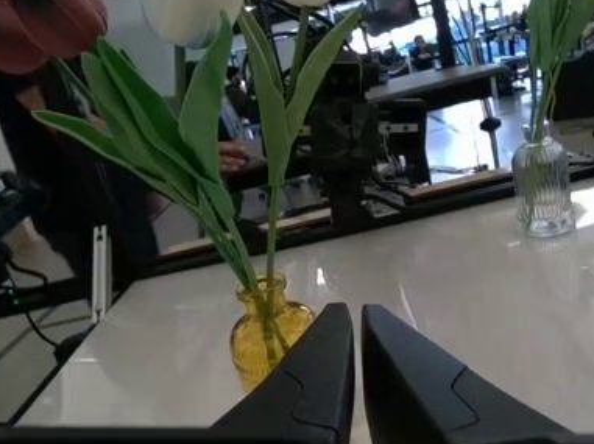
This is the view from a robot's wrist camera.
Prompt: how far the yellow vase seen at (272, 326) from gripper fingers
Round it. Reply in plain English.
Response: The fingertips are 22 cm from the yellow vase seen at (272, 326).

